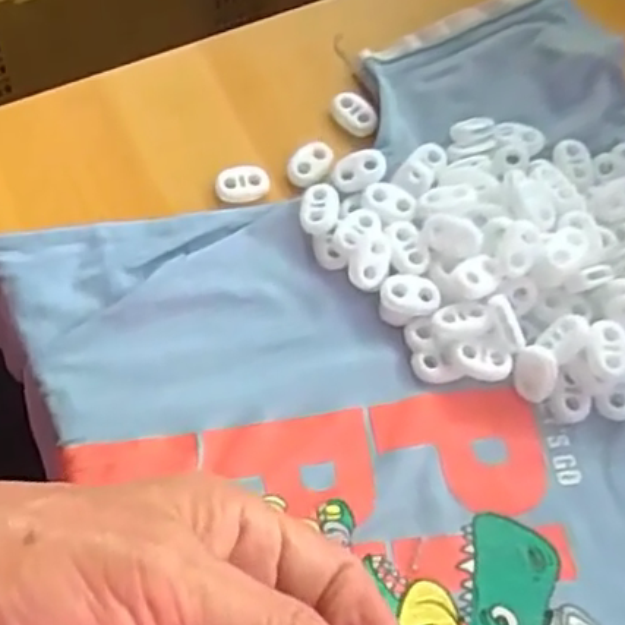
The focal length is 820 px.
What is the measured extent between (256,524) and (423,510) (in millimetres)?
93

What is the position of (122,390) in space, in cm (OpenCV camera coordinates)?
(-7.1, 2.9, 30.2)

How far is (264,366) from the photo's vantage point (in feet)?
1.030

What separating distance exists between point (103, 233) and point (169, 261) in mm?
29

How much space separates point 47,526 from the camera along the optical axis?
0.190 meters

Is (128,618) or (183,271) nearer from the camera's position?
(128,618)

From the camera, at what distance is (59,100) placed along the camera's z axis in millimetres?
348

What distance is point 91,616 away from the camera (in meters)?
0.185

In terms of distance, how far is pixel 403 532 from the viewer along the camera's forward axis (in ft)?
0.982

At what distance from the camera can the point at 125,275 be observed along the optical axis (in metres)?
0.314

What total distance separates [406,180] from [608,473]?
13.3 centimetres

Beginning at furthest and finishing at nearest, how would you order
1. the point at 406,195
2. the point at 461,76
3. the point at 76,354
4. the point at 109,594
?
the point at 461,76
the point at 406,195
the point at 76,354
the point at 109,594

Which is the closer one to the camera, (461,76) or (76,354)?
(76,354)

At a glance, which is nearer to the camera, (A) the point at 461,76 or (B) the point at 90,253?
(B) the point at 90,253

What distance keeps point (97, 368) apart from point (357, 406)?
0.323 ft

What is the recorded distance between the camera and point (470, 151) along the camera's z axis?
352mm

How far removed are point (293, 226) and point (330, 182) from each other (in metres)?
0.024

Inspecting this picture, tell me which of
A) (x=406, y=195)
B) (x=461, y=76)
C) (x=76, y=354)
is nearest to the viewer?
(x=76, y=354)

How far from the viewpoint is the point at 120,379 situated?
30.2 cm

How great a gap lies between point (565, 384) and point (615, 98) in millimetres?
137

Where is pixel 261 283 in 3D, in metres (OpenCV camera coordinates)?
(-0.021, -0.012, 0.324)

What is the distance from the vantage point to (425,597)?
294mm

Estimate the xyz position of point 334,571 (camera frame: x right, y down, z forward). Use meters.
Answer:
(0.005, 0.070, 0.232)
